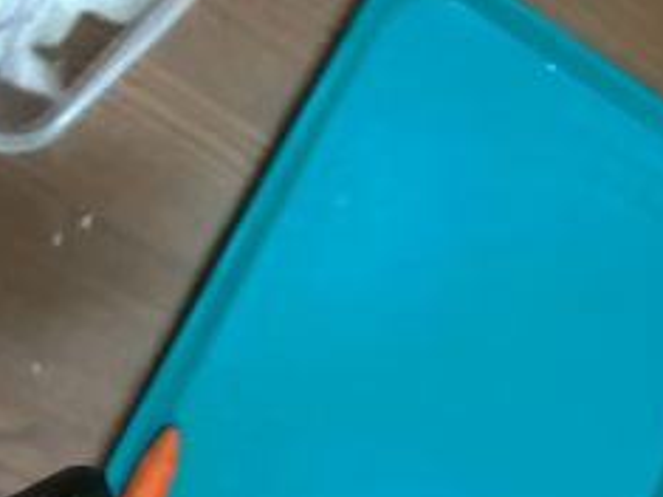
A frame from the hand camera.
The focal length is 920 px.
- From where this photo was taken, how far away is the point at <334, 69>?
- Roughly 44.6 cm
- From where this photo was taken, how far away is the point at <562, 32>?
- Roughly 47.2 cm
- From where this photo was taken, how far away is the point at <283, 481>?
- Roughly 47.1 cm
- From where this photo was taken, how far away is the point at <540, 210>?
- Roughly 49.0 cm
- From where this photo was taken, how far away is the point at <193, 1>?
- Roughly 44.2 cm
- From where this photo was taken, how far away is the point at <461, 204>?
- Roughly 47.9 cm
